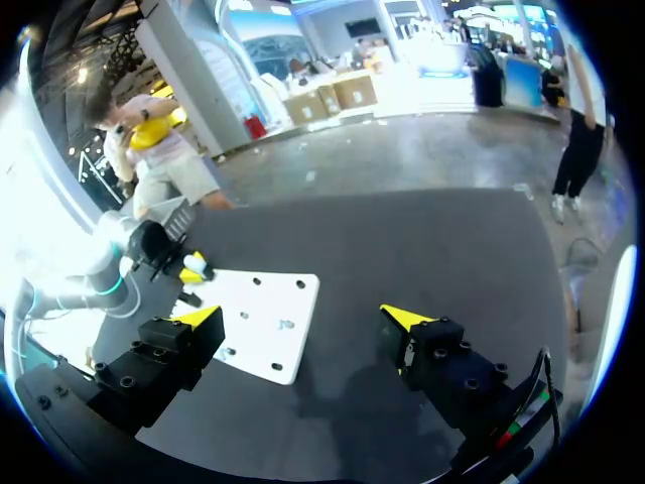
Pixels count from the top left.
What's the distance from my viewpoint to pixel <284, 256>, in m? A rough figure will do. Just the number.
0.36

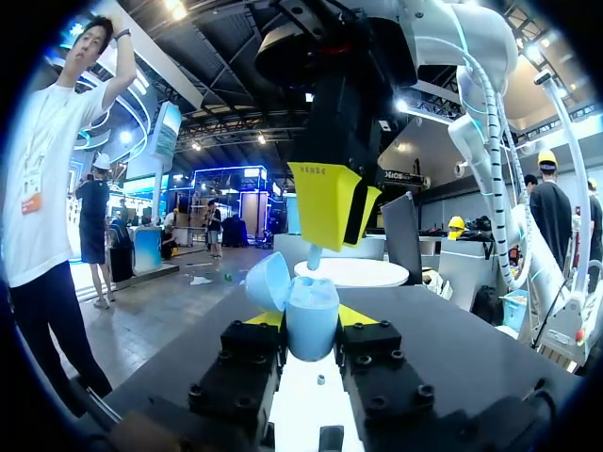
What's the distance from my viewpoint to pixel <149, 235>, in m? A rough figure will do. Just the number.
2.22

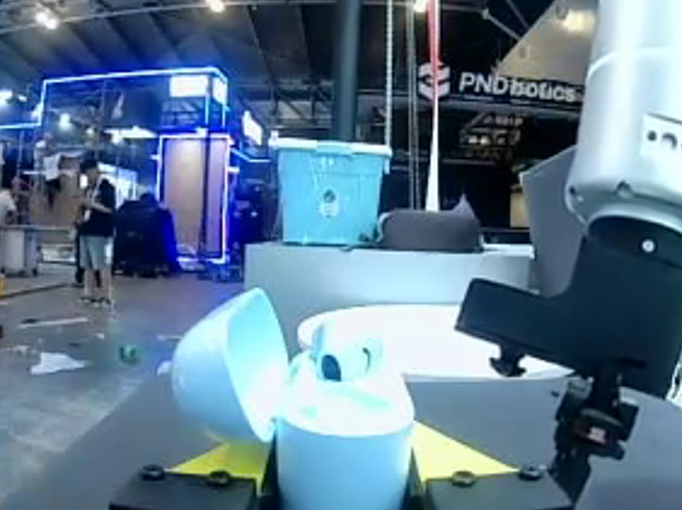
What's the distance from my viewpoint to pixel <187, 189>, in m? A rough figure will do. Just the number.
5.34

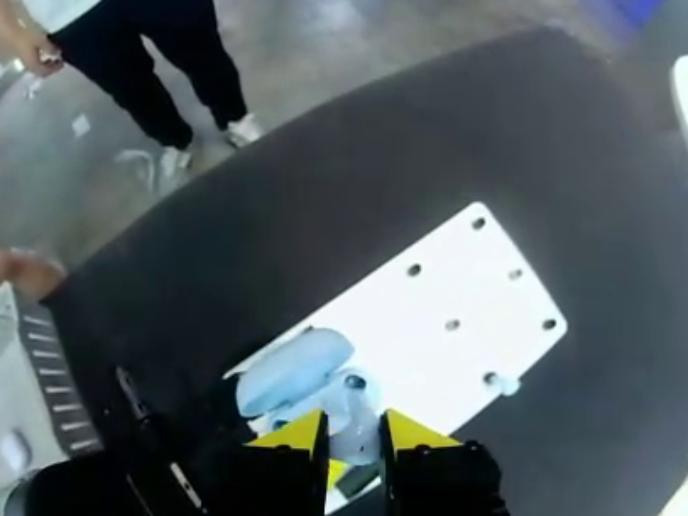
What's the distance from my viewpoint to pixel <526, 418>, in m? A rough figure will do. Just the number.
0.28

